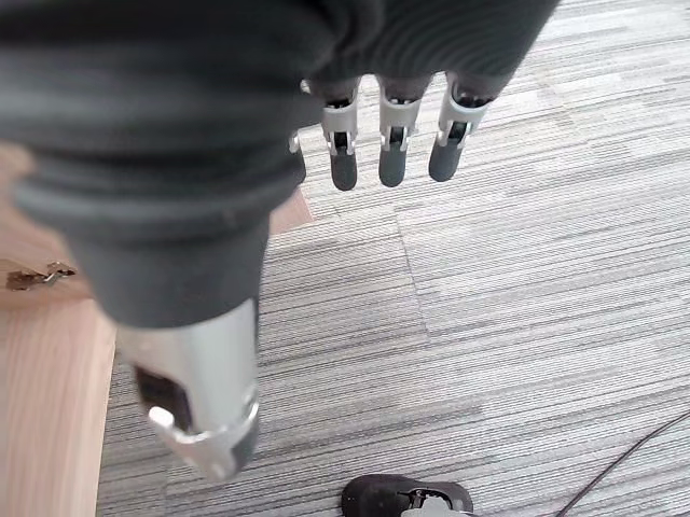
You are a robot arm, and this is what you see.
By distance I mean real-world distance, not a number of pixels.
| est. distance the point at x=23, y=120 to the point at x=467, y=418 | 532 mm |
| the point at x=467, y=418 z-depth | 473 mm |
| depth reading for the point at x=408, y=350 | 512 mm |
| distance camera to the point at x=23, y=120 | 51 mm |
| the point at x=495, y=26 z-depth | 75 mm |
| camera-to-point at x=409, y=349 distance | 512 mm |
